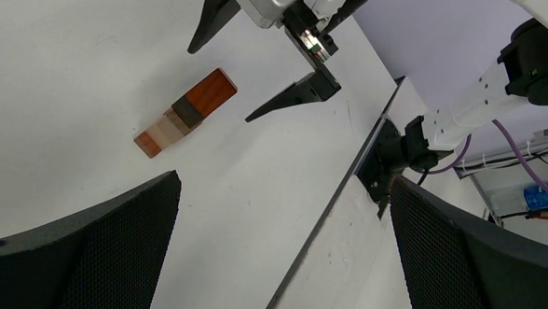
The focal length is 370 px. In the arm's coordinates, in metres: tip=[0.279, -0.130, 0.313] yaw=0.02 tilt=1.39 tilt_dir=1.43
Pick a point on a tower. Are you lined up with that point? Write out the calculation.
Tower: at (184, 111)
Going straight down, the gripper lands at: (91, 251)
Gap right in the image ≈ 0.032 m
Gap up in the image ≈ 0.128 m
Image right, in the arm's axes = (cos(yaw), sin(yaw)) = (cos(0.02), sin(0.02)) = (1.000, 0.020)
Image up, in the arm's axes = (-sin(yaw), cos(yaw)) = (-0.020, 1.000)
Move = gap right × image right + gap up × image up = 0.032 × (1.000, 0.020) + 0.128 × (-0.020, 1.000) = (0.029, 0.129) m
Target = tip + move = (0.279, -0.130) + (0.029, 0.129) = (0.308, -0.001) m
Length of the move = √(0.029² + 0.129²) = 0.132 m
Lined up (within 0.02 m)? 0.132 ≥ 0.02, so no
